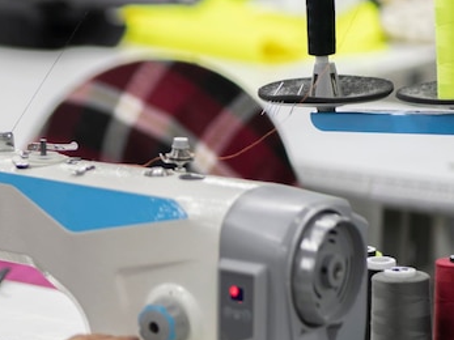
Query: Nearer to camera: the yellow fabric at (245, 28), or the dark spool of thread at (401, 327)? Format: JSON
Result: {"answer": "dark spool of thread"}
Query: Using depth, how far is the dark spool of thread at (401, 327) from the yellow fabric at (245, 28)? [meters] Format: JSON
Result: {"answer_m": 1.59}
